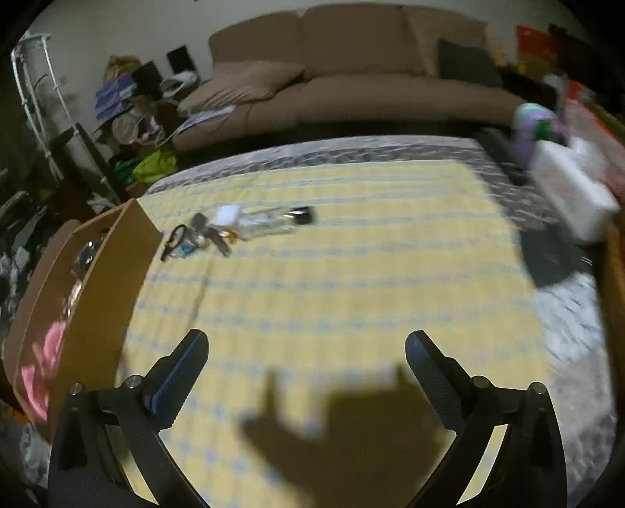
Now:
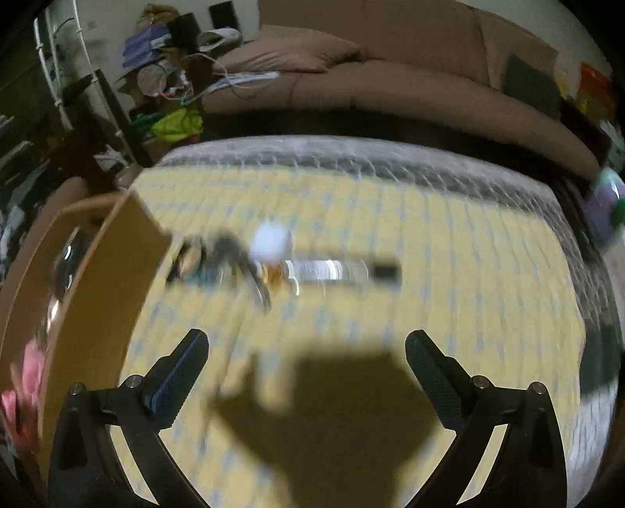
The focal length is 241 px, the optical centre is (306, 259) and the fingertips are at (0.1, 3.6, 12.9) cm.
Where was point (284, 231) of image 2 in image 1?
[236, 207]
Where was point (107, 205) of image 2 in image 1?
[115, 213]
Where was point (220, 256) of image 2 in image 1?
[196, 231]
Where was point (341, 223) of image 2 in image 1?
[276, 198]
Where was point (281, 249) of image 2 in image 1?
[234, 218]
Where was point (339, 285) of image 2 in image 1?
[273, 231]
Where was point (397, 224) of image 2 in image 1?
[316, 190]
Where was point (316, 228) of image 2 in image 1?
[258, 205]
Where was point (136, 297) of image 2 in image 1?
[138, 279]
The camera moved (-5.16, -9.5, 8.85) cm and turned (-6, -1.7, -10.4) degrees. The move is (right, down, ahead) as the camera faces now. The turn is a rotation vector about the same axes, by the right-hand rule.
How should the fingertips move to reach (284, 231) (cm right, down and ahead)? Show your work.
Match in image 1: (236, 207)
Lens distortion: small
With the camera's turn undone = (236, 207) rotated by (6, 1.7, 10.4) degrees = (255, 169)
Shift in y = 169 - 231 = -62 px
Pixels from centre = 169 - 259 = -90 px
Depth = (focal length * move down - pixels from centre * move ahead) / shift = (241 * (-9.5) - (-90) * 8.85) / (-62) = (-2289.5 - (-796.5)) / (-62) = -1493 / (-62) = 24.1 cm
Right of the camera = (x - centre x) * depth / focal length = (284 - 306) * 24.1 / 241 = -2.2 cm
Down from the camera = (y - centre y) * depth / focal length = (231 - 259) * 24.1 / 241 = -2.8 cm
Offset = (right, down, depth) - fingertips = (-2.2, -2.8, 24.1) - (0.1, 3.6, 12.9) = (-2.3, -6.4, 11.2) cm
Is that point where the fingertips would close? no
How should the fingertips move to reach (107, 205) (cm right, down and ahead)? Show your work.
Match in image 1: (115, 213)
Lens distortion: too large to triangulate
Estimated depth: about 19.8 cm
Right of the camera: about -22.6 cm
Down from the camera: about -6.2 cm
Offset = (right, down, depth) - fingertips = (-22.6, -6.2, 19.8) - (0.1, 3.6, 12.9) = (-22.7, -9.8, 6.9) cm
Is that point where the fingertips would close? no
